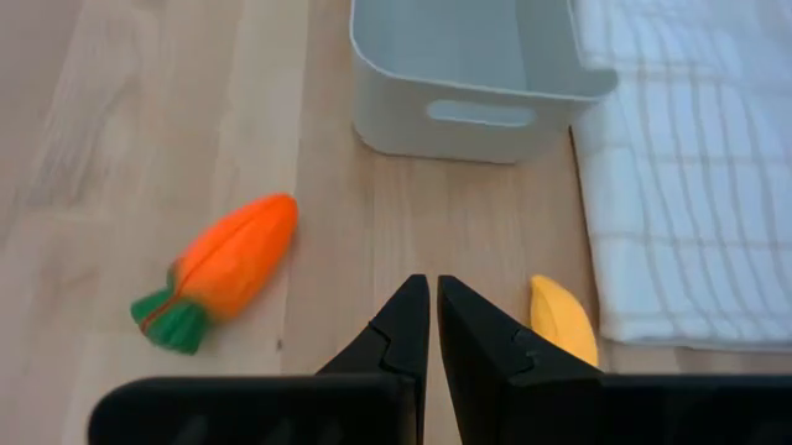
The vertical direction in the picture that takes the white checked cloth at (693, 186) to the yellow banana at (563, 323) is down.
Keeping the gripper fixed, to line up with it the yellow banana at (563, 323) would have to be pushed in this view to the left.
Looking at the gripper, you'd find the white checked cloth at (693, 186) off to the right in this shot.
